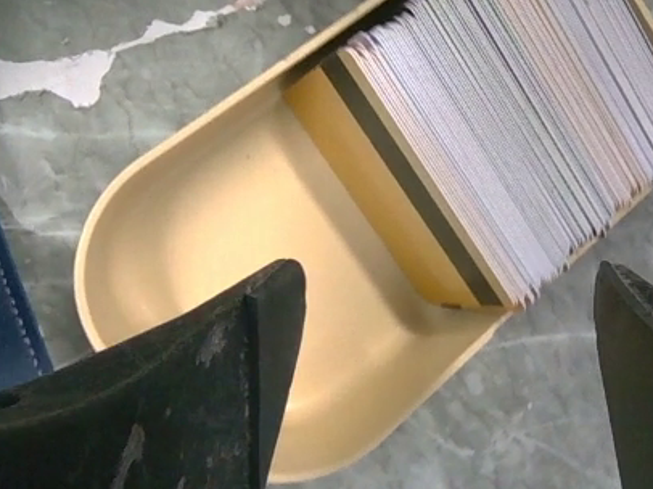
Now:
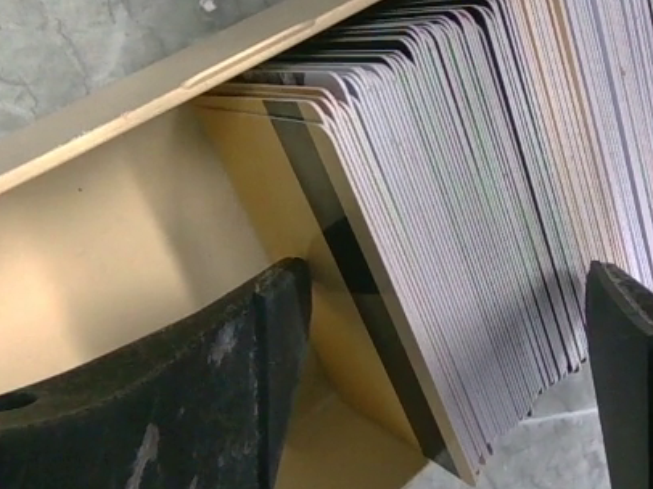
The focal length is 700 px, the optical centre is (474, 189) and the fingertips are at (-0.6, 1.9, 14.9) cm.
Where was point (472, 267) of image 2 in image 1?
[490, 152]
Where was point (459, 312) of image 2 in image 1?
[486, 185]
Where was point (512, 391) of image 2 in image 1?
[548, 250]
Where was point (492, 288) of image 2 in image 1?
[511, 168]
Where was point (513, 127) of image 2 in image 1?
[499, 50]
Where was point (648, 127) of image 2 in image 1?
[623, 40]
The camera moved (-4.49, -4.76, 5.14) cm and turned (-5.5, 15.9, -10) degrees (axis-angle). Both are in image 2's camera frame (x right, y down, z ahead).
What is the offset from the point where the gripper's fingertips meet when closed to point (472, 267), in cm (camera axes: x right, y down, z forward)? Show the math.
In image 1: (490, 152)
Lens distortion: small
Without the rotation = (490, 152) rotated by (5.5, -15.9, 10) degrees = (304, 68)
Disparity in y = 68 - 267 = -199 px
Pixels from centre = 68 - 189 = -121 px
Depth = (focal length * move down - pixels from centre * move ahead) / disparity = (700 * (-4.76) - (-121) * 5.14) / (-199) = (-3332 - (-621.94)) / (-199) = -2710.06 / (-199) = 13.6 cm
Right of the camera = (x - centre x) * depth / focal length = (472 - 474) * 13.6 / 700 = 0.0 cm
Down from the camera = (y - centre y) * depth / focal length = (267 - 189) * 13.6 / 700 = 1.5 cm
From the fingertips = (right, down, depth) - fingertips = (0.0, 1.5, 13.6) - (-0.6, 1.9, 14.9) = (0.6, -0.4, -1.3) cm
Is that point where the fingertips would close? maybe
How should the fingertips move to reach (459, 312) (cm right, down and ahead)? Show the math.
In image 1: (486, 185)
Lens distortion: small
Without the rotation = (486, 185) rotated by (5.5, -15.9, 10) degrees = (295, 101)
Disparity in y = 101 - 312 = -211 px
Pixels from centre = 101 - 189 = -88 px
Depth = (focal length * move down - pixels from centre * move ahead) / disparity = (700 * (-4.76) - (-88) * 5.14) / (-211) = (-3332 - (-452.32)) / (-211) = -2879.68 / (-211) = 13.6 cm
Right of the camera = (x - centre x) * depth / focal length = (459 - 474) * 13.6 / 700 = -0.3 cm
Down from the camera = (y - centre y) * depth / focal length = (312 - 189) * 13.6 / 700 = 2.4 cm
From the fingertips = (right, down, depth) - fingertips = (-0.3, 2.4, 13.6) - (-0.6, 1.9, 14.9) = (0.3, 0.5, -1.3) cm
Is that point where the fingertips would close? yes
